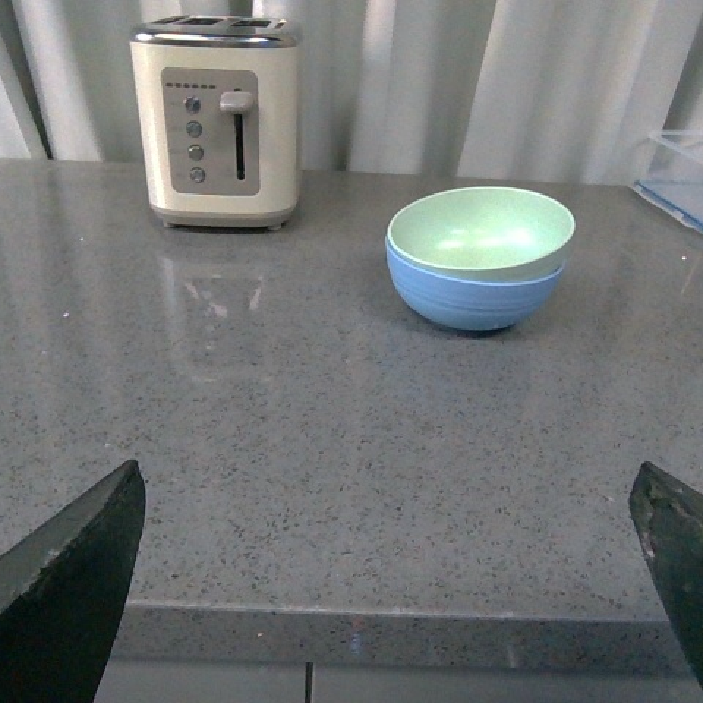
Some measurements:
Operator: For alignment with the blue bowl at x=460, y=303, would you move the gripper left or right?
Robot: right
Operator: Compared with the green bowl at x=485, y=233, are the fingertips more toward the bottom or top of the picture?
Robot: bottom
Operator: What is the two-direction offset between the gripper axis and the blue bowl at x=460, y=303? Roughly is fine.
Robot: right by 0.08 m, down by 0.10 m
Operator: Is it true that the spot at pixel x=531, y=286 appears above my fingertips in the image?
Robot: yes
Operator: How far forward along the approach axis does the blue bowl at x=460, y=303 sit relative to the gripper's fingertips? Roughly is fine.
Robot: roughly 0.29 m
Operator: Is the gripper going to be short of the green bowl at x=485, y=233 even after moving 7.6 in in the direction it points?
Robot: yes
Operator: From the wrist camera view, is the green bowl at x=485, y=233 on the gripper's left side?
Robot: no
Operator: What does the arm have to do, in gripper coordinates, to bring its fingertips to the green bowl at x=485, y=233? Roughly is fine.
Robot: right by 0.12 m, down by 0.08 m, forward by 0.40 m
